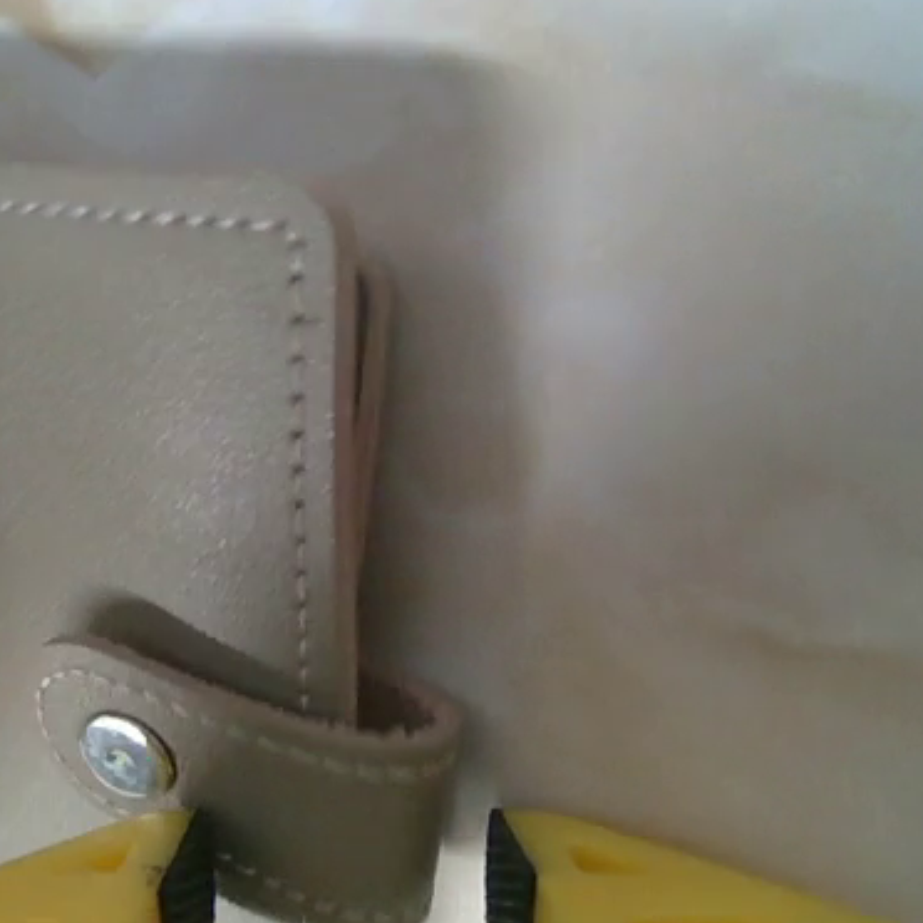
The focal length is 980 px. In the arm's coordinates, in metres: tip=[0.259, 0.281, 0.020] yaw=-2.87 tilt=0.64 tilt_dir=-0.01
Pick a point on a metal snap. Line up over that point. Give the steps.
Metal snap: pixel (125, 753)
Where the gripper would land: (351, 858)
Error right in the picture: about -0.019 m
Error up in the picture: about 0.010 m
Picture right, in the arm's axes = (cos(yaw), sin(yaw)) = (cos(-2.87), sin(-2.87)) = (-0.963, -0.268)
Picture up, in the arm's axes = (-sin(yaw), cos(yaw)) = (0.268, -0.963)
Move = error right * picture right + error up * picture up = -0.019 * (-0.963, -0.268) + 0.010 * (0.268, -0.963) = (0.021, -0.005) m
Target = tip + move = (0.259, 0.281) + (0.021, -0.005) = (0.280, 0.276) m
Distance to move = sqrt(0.021^2 + (-0.005)^2) = 0.022 m
Lined up already (within 0.02 m)? 0.022 >= 0.02, so no
